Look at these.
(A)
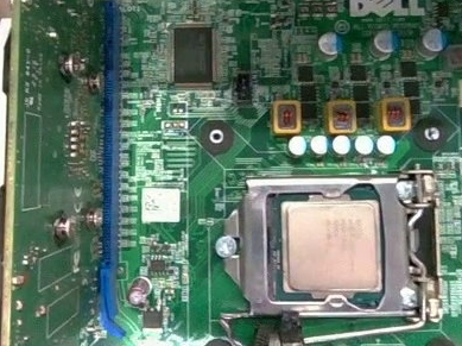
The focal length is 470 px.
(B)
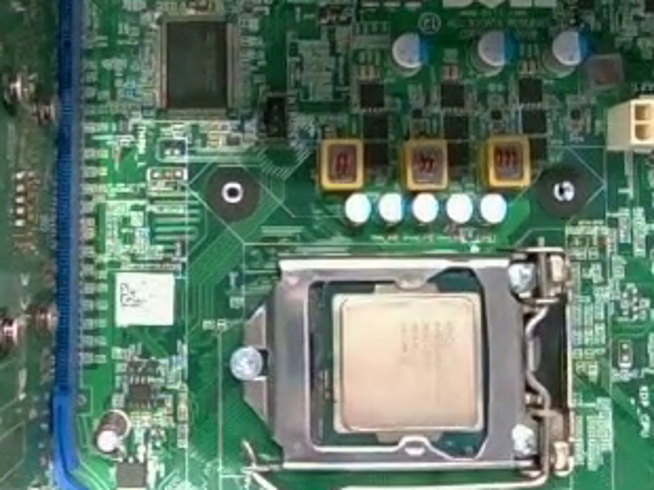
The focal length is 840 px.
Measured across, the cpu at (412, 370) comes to 0.03 metres.
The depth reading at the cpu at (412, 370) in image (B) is 0.18 metres.
